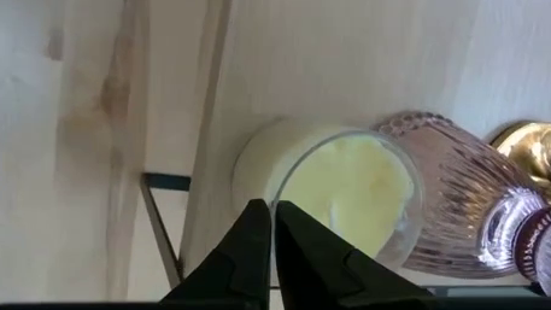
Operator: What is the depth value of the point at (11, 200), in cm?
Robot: Around 24.3 cm.
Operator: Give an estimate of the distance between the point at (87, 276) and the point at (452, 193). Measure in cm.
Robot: I get 24.3 cm.
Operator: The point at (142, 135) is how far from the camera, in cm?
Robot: Approximately 27.0 cm.
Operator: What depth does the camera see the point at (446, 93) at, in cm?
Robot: Its depth is about 17.9 cm.
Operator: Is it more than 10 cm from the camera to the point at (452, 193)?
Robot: Yes.
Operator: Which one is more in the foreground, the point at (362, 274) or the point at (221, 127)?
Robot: The point at (362, 274) sits closer.
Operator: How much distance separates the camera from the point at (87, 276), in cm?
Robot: About 27.2 cm from the camera.
